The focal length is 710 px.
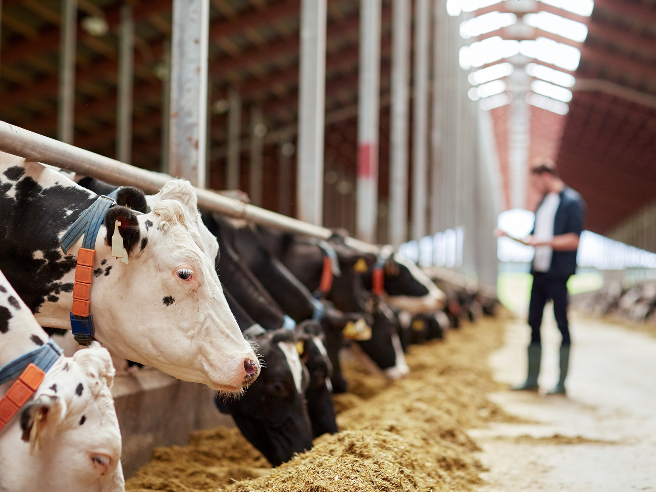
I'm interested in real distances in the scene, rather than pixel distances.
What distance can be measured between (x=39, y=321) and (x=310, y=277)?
2983 mm

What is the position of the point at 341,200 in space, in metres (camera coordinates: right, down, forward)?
(0.58, -1.96, 30.79)

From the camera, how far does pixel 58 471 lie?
1.54 metres

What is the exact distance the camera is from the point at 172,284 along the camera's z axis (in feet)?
6.75

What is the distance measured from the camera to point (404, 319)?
8199 millimetres

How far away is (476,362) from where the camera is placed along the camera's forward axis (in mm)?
7875

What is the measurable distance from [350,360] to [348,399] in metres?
2.04

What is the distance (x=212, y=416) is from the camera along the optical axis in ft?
12.1

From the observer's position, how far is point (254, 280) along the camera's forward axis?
11.3ft

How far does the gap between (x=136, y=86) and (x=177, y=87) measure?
14.7 meters

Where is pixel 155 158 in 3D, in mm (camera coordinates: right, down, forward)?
(-5262, -2662, 21846)

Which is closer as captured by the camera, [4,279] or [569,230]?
[4,279]

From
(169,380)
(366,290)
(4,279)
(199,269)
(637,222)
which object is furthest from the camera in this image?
(637,222)

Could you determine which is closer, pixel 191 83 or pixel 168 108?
pixel 191 83

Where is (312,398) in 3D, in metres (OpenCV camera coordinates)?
(-0.07, 0.73, 3.40)

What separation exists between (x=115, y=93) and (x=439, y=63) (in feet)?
25.8

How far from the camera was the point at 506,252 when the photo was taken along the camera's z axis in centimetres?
7927

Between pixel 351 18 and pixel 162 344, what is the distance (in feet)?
52.8

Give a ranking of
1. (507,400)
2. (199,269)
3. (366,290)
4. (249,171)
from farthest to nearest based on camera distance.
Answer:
(249,171) > (366,290) > (507,400) > (199,269)

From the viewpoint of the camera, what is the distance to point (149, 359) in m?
2.13

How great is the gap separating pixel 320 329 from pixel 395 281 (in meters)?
3.93

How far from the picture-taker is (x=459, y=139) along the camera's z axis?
20555 mm
